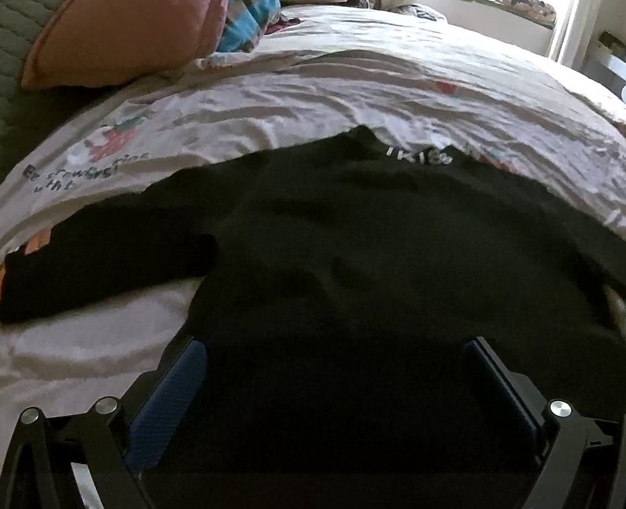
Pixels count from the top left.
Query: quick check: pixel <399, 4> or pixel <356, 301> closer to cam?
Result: Pixel <356, 301>.
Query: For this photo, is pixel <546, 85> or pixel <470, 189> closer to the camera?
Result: Pixel <470, 189>.
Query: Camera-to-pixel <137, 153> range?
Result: About 0.373 m.
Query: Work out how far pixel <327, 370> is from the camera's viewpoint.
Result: About 0.195 m.
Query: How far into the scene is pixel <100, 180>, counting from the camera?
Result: About 0.334 m.
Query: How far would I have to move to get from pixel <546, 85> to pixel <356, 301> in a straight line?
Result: About 1.081 m.
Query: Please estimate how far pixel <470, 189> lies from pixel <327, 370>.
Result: About 0.264 m.
